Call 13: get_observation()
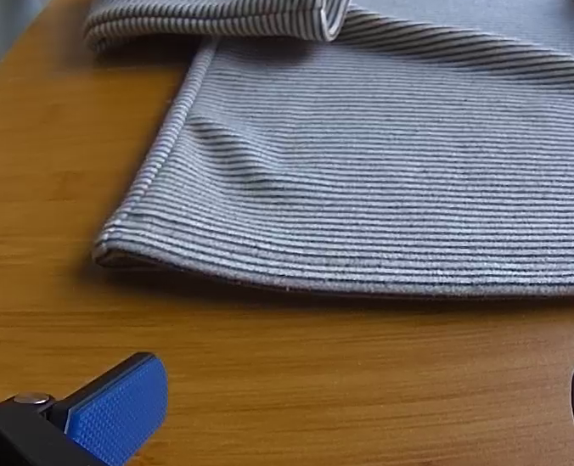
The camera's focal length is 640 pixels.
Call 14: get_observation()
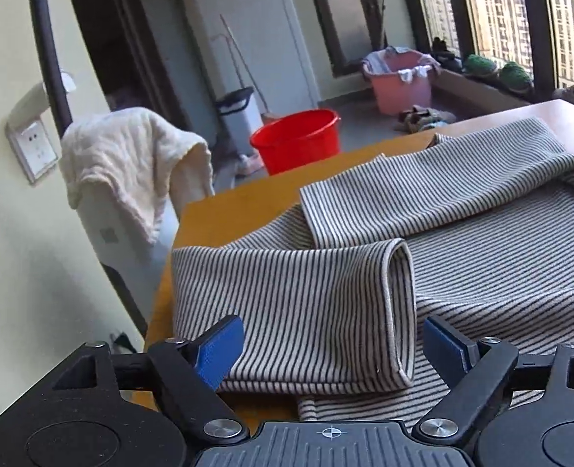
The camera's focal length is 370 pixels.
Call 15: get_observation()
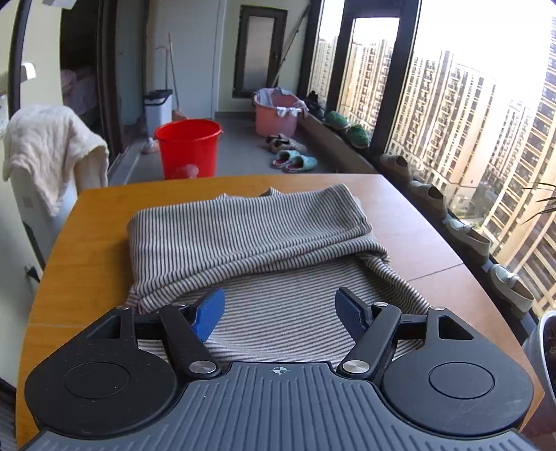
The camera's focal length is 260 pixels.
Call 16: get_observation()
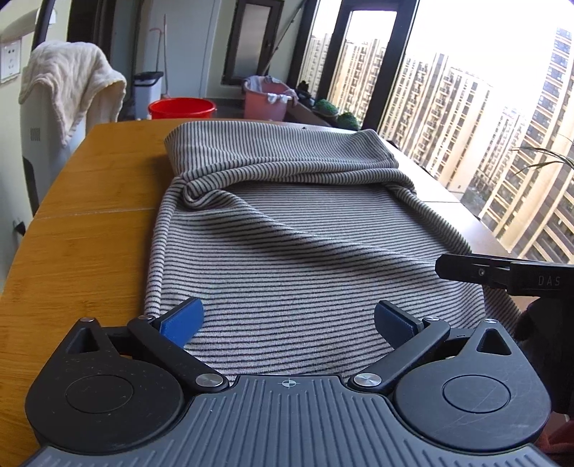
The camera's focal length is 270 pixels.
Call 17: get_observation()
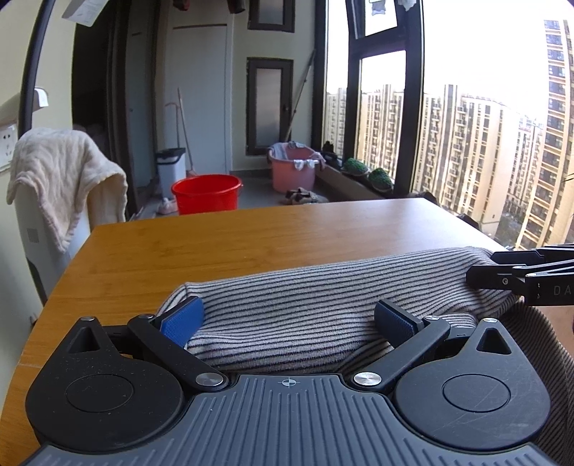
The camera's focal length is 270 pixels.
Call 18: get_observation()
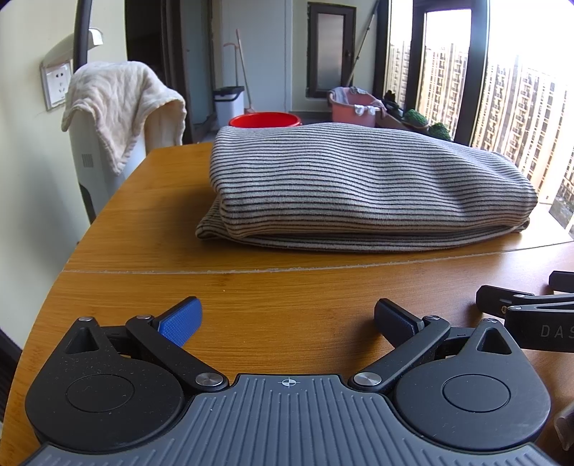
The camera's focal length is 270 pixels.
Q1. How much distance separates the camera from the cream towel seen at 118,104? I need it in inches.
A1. 11.5

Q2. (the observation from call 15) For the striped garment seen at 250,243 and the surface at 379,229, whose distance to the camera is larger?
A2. surface at 379,229

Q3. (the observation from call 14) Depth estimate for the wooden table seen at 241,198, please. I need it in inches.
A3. 18.0

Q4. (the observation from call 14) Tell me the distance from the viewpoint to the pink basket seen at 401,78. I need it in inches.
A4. 71.4

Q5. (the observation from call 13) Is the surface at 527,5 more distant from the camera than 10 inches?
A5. yes

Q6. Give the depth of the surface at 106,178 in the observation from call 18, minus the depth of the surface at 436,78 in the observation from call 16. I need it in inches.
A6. -26.2

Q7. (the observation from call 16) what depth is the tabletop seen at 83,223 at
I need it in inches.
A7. 7.3

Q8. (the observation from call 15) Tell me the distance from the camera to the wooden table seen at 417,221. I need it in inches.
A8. 15.7

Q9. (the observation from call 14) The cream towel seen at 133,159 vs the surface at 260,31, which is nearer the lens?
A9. cream towel seen at 133,159

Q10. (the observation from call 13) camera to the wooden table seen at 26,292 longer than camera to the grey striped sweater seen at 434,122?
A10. no

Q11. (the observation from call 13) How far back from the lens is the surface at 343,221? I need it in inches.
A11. 9.2

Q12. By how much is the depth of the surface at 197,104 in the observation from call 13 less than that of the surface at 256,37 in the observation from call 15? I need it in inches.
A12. 63.9

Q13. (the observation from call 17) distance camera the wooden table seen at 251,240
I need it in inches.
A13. 12.4

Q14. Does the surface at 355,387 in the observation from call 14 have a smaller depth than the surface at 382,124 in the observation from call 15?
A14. yes

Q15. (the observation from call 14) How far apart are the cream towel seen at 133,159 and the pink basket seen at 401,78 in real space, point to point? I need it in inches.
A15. 69.8

